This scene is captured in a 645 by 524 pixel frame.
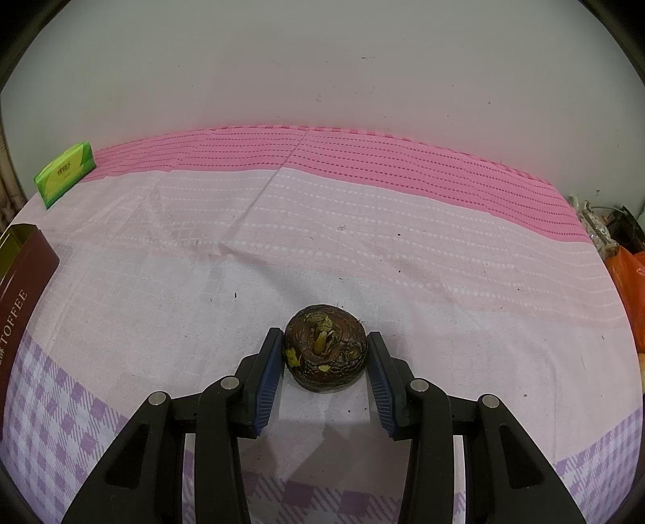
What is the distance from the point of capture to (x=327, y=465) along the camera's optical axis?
0.09 m

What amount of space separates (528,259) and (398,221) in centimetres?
14.5

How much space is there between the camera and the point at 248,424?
62mm

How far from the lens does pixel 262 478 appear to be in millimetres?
80

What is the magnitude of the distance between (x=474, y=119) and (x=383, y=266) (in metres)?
0.32

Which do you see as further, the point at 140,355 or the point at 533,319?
the point at 533,319

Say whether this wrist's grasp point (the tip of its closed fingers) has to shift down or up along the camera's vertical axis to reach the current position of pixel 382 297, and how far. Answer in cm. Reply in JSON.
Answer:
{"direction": "up", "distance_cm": 2.2}

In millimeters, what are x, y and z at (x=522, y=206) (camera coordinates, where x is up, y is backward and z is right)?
(89, -244, 266)

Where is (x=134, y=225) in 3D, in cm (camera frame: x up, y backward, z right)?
(4.5, -18.1, -17.8)

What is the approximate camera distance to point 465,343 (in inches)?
5.10

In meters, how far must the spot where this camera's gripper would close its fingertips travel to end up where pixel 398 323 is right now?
0.04

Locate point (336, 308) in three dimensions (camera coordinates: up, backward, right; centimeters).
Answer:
(-1.7, -11.9, 0.6)

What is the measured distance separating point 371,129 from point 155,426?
400 mm

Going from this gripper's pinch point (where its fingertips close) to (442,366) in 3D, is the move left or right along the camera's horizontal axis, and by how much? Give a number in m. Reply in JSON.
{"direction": "right", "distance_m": 0.066}

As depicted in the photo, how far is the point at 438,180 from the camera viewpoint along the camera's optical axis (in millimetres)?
255

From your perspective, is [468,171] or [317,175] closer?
[317,175]

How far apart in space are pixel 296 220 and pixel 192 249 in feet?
0.27

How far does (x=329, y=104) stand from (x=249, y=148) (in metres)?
0.14

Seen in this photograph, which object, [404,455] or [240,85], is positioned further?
[240,85]

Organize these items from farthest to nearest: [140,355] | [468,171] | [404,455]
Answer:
[468,171]
[140,355]
[404,455]

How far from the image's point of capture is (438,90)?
0.847 feet

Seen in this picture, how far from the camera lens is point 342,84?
0.919ft

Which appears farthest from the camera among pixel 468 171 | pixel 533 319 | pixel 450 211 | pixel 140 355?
pixel 468 171

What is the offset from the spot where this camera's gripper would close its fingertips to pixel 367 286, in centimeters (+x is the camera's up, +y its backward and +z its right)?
(2.8, -2.4, 2.6)

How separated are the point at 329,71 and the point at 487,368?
0.39 meters

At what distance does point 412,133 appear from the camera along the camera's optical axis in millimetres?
318

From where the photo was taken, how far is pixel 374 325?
13.6cm
